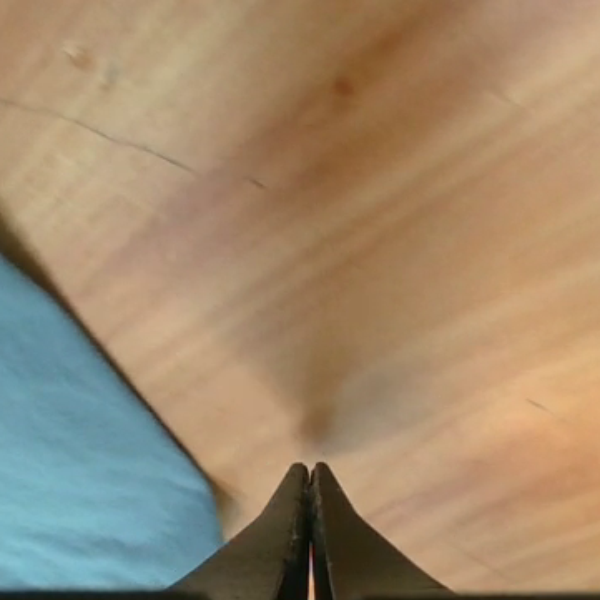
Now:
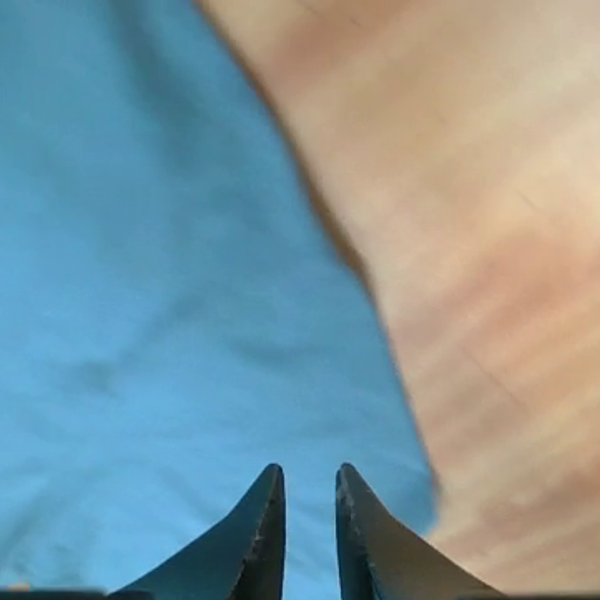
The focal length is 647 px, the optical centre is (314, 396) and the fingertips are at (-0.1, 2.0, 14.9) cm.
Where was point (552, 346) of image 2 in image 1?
[554, 530]
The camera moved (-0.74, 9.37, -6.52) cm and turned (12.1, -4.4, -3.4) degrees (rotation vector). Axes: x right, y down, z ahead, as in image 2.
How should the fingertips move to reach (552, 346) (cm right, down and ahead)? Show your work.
Same point in image 1: (554, 530)
Lens distortion: small
Without the rotation = (554, 530) rotated by (-12.1, 4.4, 3.4) degrees = (619, 706)
Disparity in y = 706 - 346 = 360 px
Pixels from centre = 706 - 396 = 310 px
Depth = (focal length × move down - pixels from centre × move ahead) / disparity = (647 × 9.37 - 310 × (-6.52)) / 360 = (6062.39 - (-2021.2)) / 360 = 8083.59 / 360 = 22.5 cm
Right of the camera = (x - centre x) × depth / focal length = (552 - 314) × 22.5 / 647 = 8.3 cm
Down from the camera = (y - centre y) × depth / focal length = (346 - 396) × 22.5 / 647 = -1.7 cm
Offset = (right, down, depth) - fingertips = (8.3, -1.7, 22.5) - (-0.1, 2.0, 14.9) = (8.4, -3.7, 7.6) cm
Between the fingers? no
